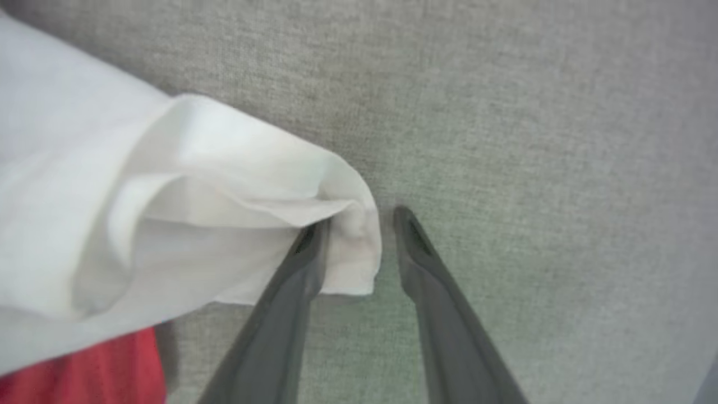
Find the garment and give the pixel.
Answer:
[112,224]

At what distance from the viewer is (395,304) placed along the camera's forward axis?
10.2 cm

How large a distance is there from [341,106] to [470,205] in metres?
0.056

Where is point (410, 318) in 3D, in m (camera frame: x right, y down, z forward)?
(0.020, 0.045, 0.104)

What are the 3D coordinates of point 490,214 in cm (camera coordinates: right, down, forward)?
(4.8, 0.5, 9.9)

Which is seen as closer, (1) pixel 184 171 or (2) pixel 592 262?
(1) pixel 184 171

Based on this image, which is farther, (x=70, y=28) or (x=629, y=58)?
(x=629, y=58)

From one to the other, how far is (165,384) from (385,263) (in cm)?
8.9

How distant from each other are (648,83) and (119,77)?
0.183m

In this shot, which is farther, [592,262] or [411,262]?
[592,262]

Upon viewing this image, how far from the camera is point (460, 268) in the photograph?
0.335 ft

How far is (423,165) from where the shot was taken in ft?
0.300

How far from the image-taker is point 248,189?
3.38 inches

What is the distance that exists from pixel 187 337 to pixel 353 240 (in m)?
0.065

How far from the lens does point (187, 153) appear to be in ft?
0.261

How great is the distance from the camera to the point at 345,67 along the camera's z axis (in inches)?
3.19

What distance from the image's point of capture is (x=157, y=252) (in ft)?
0.270

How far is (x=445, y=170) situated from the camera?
9.3 centimetres
